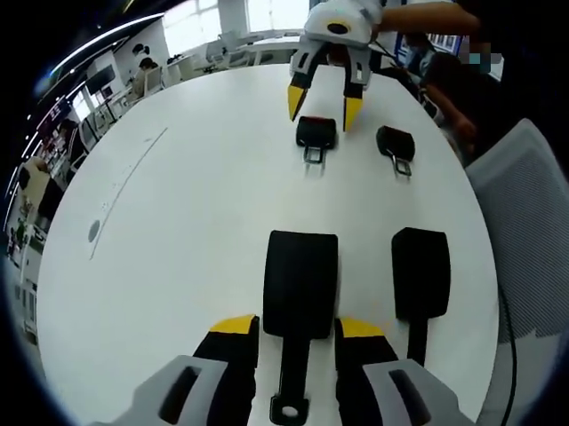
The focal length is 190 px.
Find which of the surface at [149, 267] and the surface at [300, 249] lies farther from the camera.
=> The surface at [149, 267]
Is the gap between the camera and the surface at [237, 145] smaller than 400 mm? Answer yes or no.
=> Yes
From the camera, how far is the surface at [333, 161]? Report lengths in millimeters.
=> ~213 mm
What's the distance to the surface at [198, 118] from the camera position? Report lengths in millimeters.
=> ~289 mm
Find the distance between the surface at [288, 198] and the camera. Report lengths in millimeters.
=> ~189 mm
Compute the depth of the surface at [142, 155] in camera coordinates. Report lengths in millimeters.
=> ~253 mm
